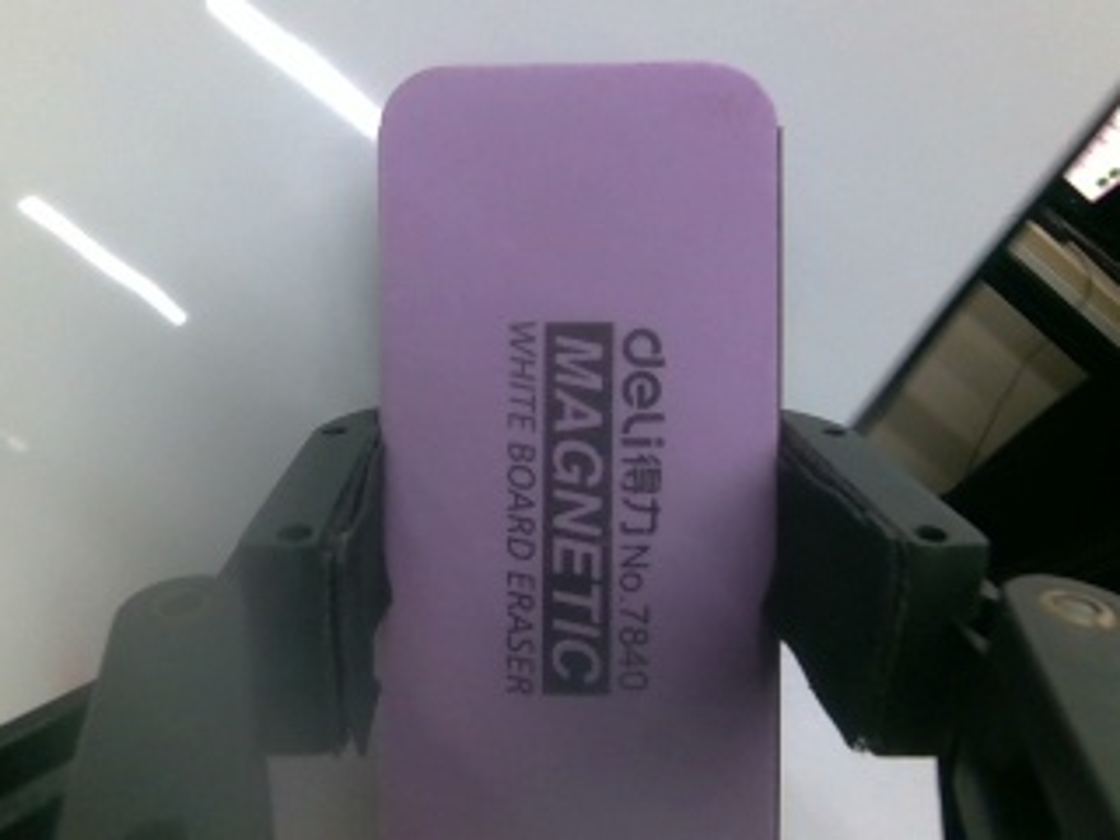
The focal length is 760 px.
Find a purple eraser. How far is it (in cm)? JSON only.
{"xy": [582, 180], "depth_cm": 8.1}
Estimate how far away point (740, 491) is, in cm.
8.4
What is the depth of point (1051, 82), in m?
0.126
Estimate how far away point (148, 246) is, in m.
0.116
